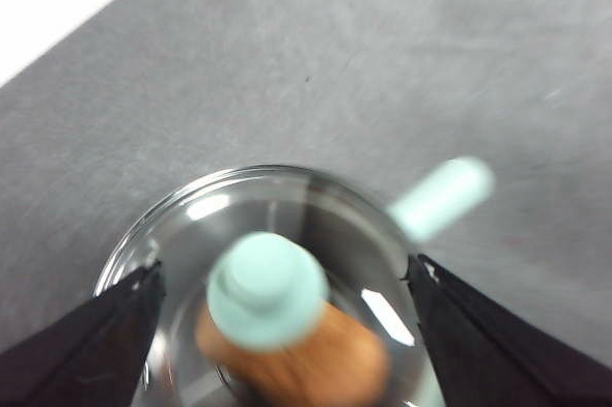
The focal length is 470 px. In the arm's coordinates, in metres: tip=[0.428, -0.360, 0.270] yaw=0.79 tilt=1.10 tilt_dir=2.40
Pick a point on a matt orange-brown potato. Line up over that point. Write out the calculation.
Matt orange-brown potato: pixel (307, 359)
Where the gripper would land: (311, 397)
Error right in the picture ≈ -0.001 m
Error up in the picture ≈ 0.014 m
Picture right, in the arm's axes = (cos(yaw), sin(yaw)) = (cos(0.79), sin(0.79)) = (0.704, 0.710)
Picture up, in the arm's axes = (-sin(yaw), cos(yaw)) = (-0.710, 0.704)
Move = error right × picture right + error up × picture up = -0.001 × (0.704, 0.710) + 0.014 × (-0.710, 0.704) = (-0.011, 0.009) m
New position = tip + move = (0.428, -0.360) + (-0.011, 0.009) = (0.417, -0.351) m
Length of the move = √((-0.011)² + 0.009²) = 0.014 m
Already lined up (within 0.02 m)? 0.014 < 0.02, so yes
